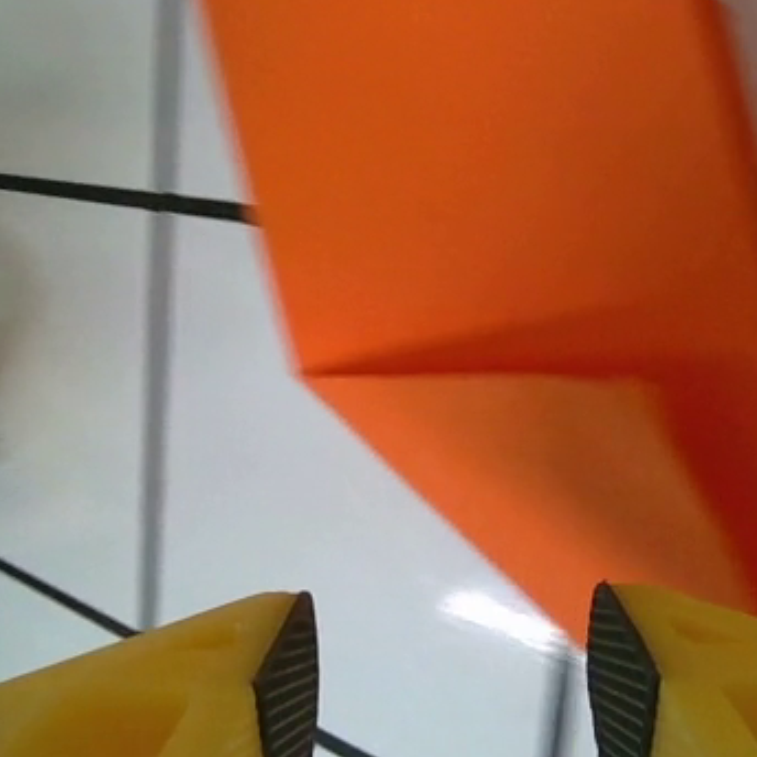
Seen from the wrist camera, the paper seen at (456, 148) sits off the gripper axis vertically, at 3.5 cm up.
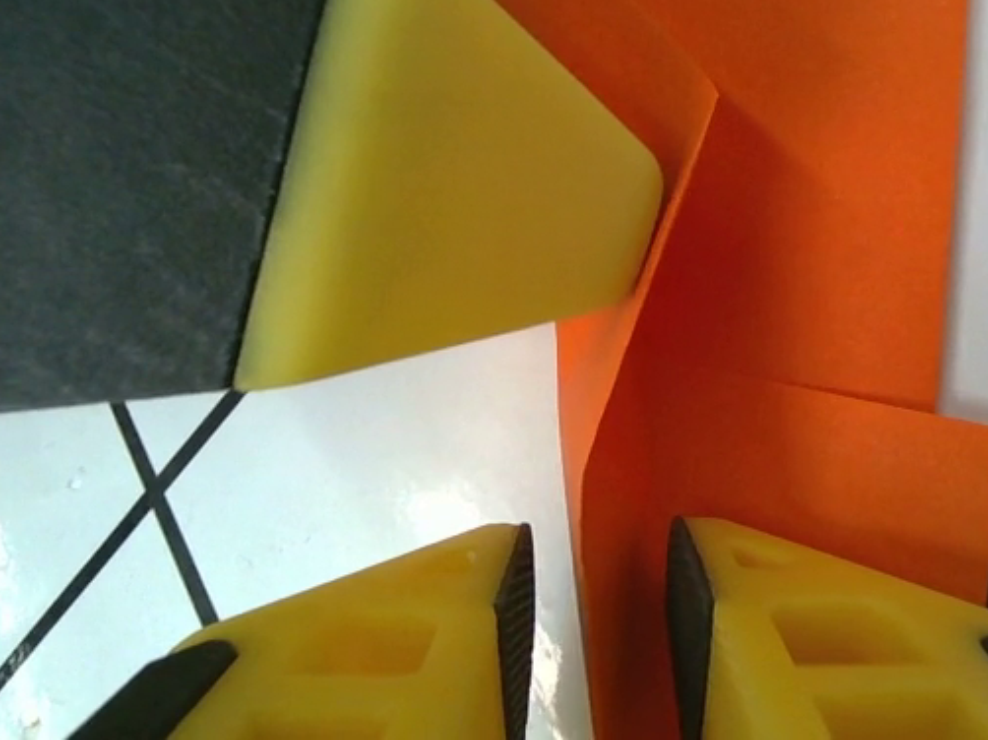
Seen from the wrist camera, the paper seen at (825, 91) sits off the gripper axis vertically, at 4.9 cm up.
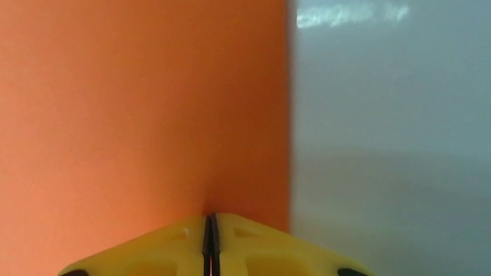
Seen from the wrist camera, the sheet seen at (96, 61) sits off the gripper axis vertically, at 3.7 cm up.
